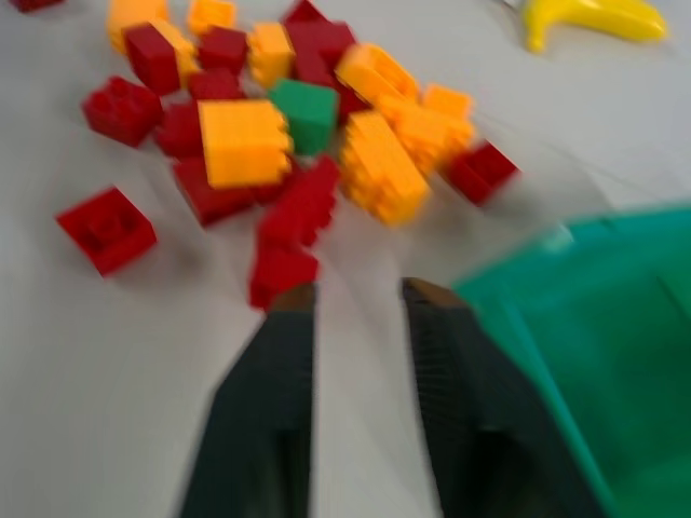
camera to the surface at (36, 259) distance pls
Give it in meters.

0.202

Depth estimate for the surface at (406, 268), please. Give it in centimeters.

23.6

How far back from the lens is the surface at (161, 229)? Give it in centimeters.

22.1

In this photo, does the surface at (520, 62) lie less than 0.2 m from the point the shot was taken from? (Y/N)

N.

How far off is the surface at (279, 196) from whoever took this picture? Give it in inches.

9.4

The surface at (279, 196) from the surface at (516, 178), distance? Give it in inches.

6.4

